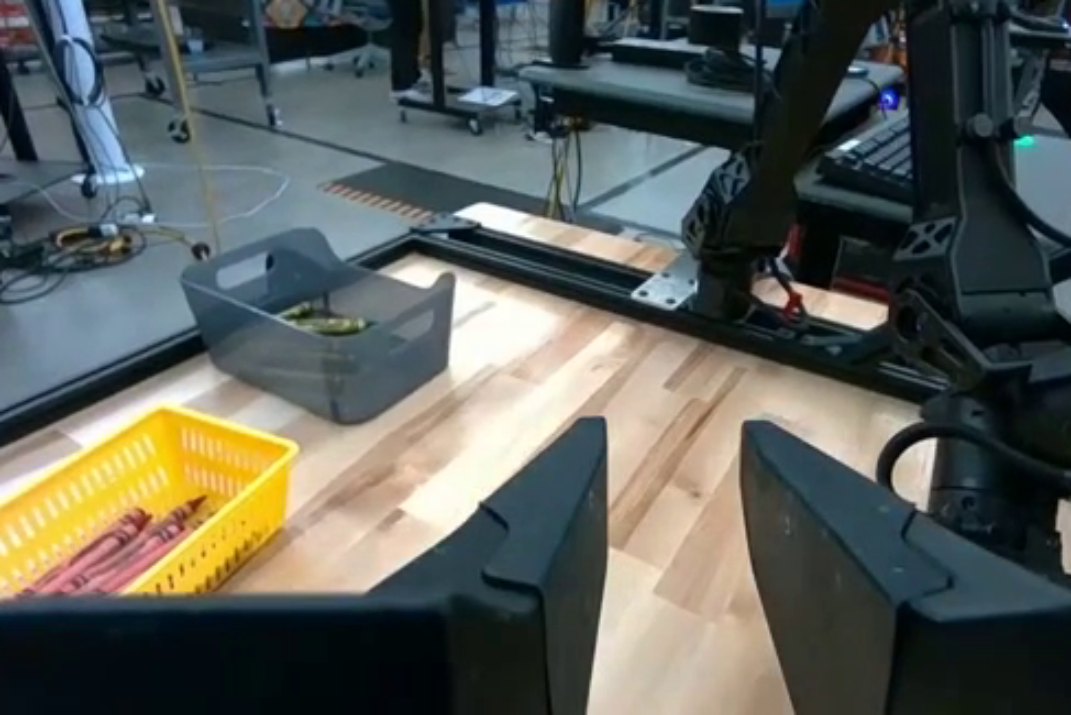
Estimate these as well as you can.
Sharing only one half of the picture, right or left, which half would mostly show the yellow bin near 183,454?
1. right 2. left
2
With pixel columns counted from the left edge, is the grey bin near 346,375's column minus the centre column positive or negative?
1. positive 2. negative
2
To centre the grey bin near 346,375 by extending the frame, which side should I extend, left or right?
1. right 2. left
2
